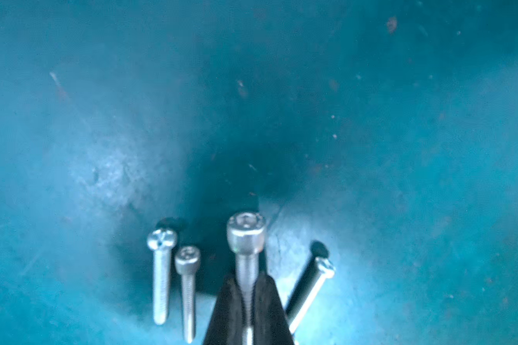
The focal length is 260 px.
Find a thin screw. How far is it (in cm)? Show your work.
Pixel: (187, 258)
Edges: (182, 328), (188, 245)
Size in pixels = √((188 − 182)² + (328 − 245)²) = 83 px
Physical size ≈ 3.0 cm
Depth = focal length × physical size ÷ size in pixels = 260 × 3.0 ÷ 83 = 9.4 cm
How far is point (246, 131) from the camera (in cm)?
8.4
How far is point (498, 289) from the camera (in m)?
0.11
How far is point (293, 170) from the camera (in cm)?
8.8
